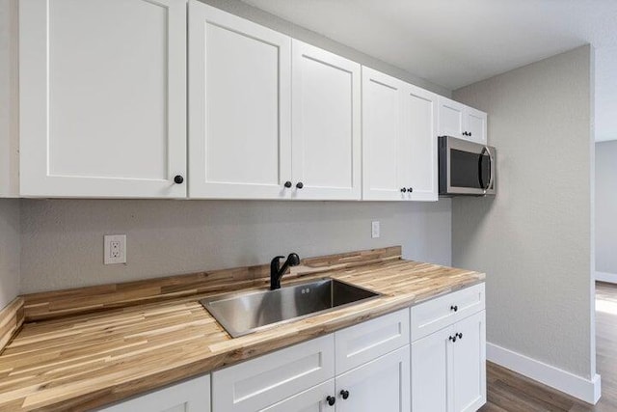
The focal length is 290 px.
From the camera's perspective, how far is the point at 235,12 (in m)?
1.58

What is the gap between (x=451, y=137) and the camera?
2.01 metres

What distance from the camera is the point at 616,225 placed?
460 centimetres

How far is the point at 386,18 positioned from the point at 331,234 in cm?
136

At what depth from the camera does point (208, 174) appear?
1.12m

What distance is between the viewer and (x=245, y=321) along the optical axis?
1393 millimetres

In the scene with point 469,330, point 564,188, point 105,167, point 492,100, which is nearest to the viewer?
point 105,167

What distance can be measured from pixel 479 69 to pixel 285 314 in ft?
7.97

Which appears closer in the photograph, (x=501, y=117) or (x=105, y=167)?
(x=105, y=167)

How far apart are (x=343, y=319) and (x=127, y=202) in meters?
1.05

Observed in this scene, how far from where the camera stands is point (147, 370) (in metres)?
0.75

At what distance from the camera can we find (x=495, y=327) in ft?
8.14

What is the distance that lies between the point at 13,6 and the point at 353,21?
1558 millimetres

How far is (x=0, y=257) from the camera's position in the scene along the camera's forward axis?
90 centimetres

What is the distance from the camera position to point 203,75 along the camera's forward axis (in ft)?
3.61

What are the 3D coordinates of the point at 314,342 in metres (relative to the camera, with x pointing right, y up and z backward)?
(0.02, -0.49, -1.04)

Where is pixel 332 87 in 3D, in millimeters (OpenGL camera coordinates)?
(121, 605, -1469)

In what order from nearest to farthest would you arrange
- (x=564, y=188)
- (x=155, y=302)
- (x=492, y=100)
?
(x=155, y=302)
(x=564, y=188)
(x=492, y=100)

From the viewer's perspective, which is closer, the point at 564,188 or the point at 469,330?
the point at 469,330

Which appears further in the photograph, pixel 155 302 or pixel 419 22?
pixel 419 22

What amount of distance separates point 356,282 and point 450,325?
0.55m

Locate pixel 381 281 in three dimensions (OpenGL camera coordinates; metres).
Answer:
(0.41, -0.42, -1.61)

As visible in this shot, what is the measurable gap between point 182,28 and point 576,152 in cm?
254
